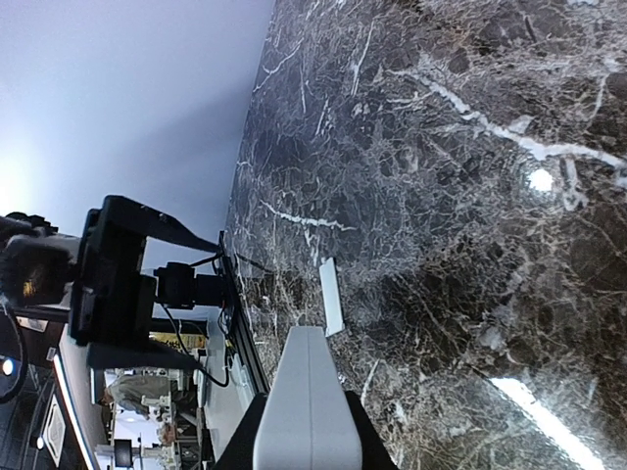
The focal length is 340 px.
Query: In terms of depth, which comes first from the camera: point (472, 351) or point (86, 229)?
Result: It looks like point (472, 351) is nearer.
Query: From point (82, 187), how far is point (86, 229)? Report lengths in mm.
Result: Roughly 598 millimeters in a straight line.
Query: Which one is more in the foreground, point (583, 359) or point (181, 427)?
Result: Point (583, 359) is closer.
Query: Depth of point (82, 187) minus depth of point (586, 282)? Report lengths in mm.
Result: by 571 millimeters
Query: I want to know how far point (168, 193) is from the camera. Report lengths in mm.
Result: That's 737 millimeters.
